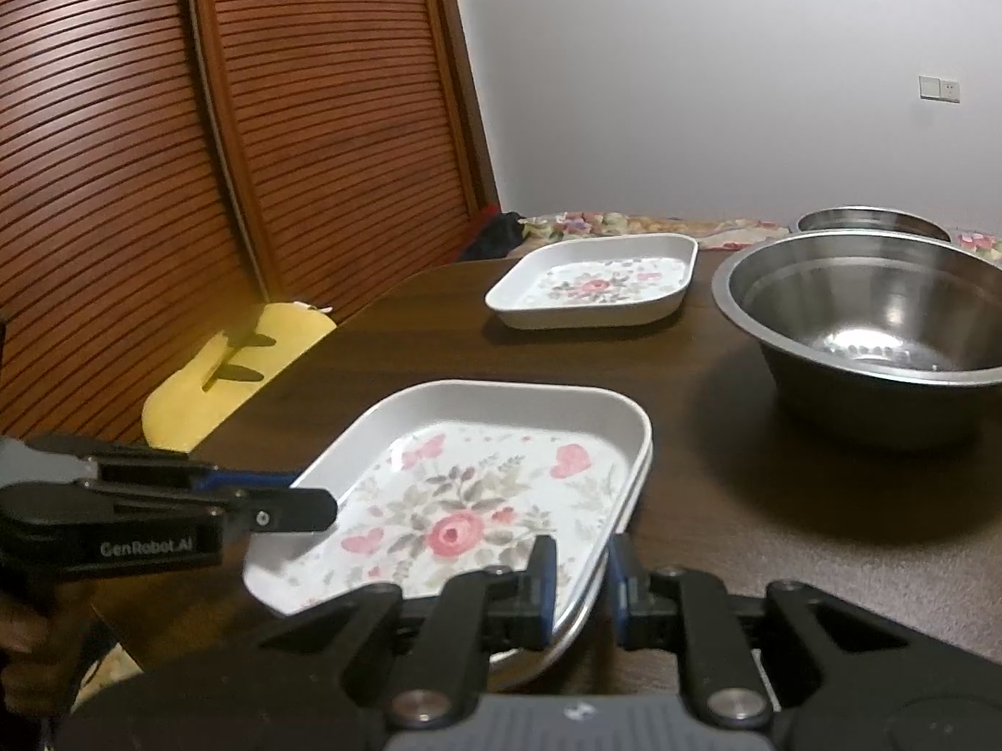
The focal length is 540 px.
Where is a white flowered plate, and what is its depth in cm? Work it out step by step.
Location: (597, 280)
Edge pixels: (495, 285), (691, 277)
Apparent size = √((691 − 495)² + (285 − 277)²) = 196 px
True size ≈ 15.1 cm
Depth = focal length × true size / apparent size = 540 × 15.1 / 196 = 41.6 cm
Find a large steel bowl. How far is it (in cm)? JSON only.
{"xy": [888, 336], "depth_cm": 27.9}
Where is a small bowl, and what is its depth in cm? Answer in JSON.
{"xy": [899, 218], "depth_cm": 36.2}
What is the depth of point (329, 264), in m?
0.988
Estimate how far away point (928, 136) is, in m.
1.576
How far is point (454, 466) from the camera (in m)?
0.214
